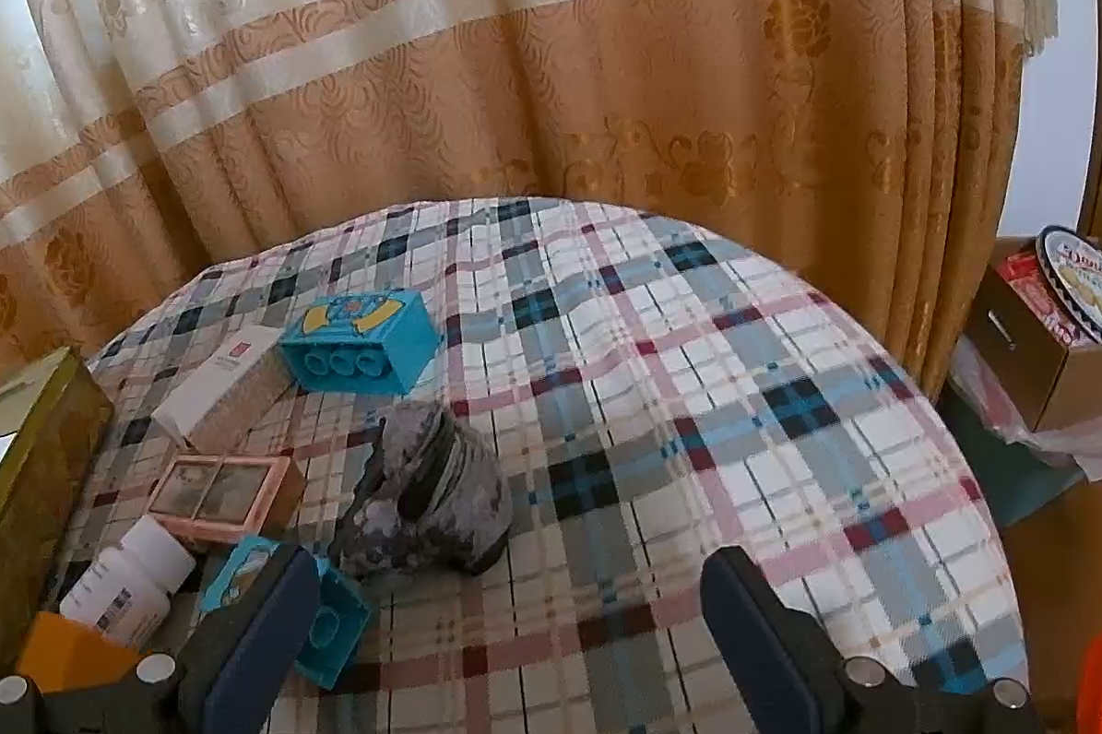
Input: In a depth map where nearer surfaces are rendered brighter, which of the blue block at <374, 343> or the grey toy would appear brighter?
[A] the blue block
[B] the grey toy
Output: [B] the grey toy
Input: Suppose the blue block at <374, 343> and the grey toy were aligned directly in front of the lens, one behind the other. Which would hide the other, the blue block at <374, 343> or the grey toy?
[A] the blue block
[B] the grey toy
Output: [B] the grey toy
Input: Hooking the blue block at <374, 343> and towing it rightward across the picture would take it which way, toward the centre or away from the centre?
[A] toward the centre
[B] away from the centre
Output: [A] toward the centre
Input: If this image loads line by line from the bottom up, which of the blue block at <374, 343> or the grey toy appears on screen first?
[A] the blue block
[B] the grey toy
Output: [B] the grey toy
